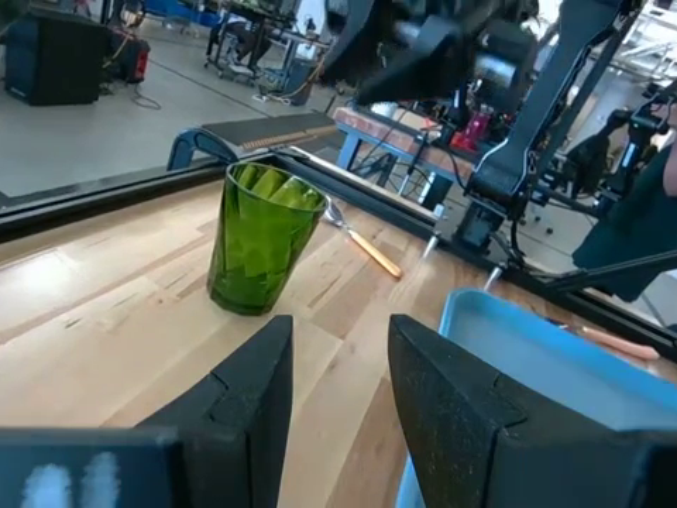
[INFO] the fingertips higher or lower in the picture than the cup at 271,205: Lower.
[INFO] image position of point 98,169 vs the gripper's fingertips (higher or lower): Higher.
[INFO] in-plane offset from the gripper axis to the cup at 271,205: Left: 3.7 cm, down: 2.7 cm.
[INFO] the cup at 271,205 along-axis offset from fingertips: 24.9 cm.
